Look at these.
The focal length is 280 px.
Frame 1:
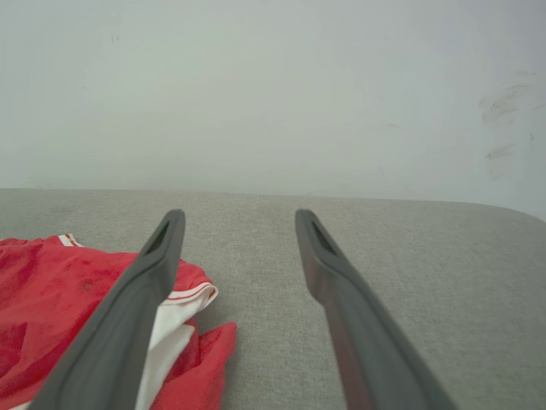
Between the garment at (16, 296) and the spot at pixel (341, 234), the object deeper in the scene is the spot at pixel (341, 234).
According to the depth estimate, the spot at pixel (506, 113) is 54.1 cm from the camera.
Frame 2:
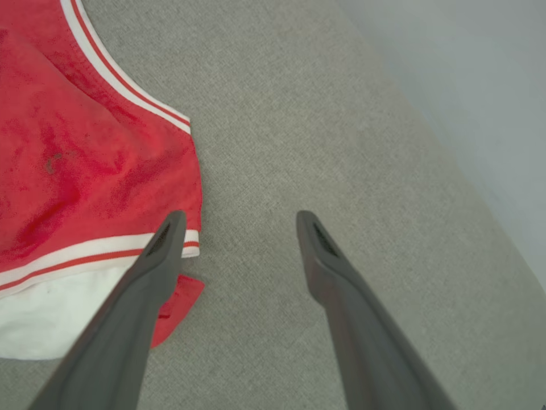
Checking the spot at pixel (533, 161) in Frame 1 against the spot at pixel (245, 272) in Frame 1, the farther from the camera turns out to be the spot at pixel (533, 161) in Frame 1.
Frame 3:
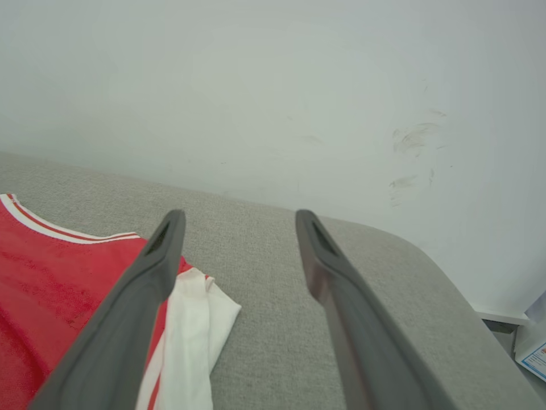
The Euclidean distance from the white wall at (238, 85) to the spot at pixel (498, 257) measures 72.9 cm.
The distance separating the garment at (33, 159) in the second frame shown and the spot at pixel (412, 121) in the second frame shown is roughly 33.0 cm.
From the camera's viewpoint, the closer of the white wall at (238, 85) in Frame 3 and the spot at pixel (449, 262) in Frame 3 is the white wall at (238, 85) in Frame 3.
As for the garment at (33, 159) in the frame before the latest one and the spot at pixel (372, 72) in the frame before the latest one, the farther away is the spot at pixel (372, 72) in the frame before the latest one.
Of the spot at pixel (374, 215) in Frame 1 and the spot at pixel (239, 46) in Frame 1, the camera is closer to the spot at pixel (374, 215) in Frame 1.
